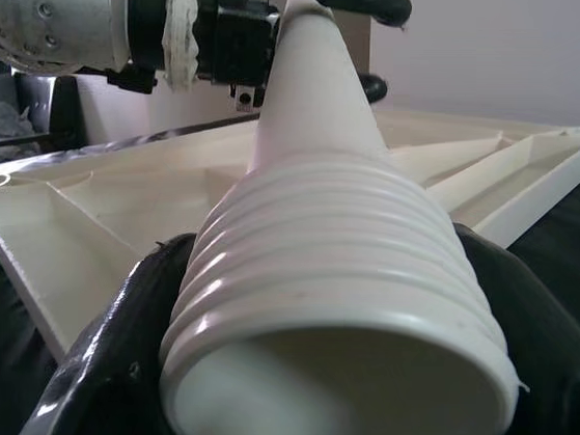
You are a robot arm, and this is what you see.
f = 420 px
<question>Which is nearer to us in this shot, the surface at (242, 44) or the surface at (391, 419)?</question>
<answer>the surface at (391, 419)</answer>
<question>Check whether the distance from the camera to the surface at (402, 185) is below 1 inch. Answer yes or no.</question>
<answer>no</answer>
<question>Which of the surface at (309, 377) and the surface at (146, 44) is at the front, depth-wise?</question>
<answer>the surface at (309, 377)</answer>
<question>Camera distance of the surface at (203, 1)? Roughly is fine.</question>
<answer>~7 inches</answer>
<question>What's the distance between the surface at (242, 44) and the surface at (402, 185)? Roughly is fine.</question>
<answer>~6 inches</answer>
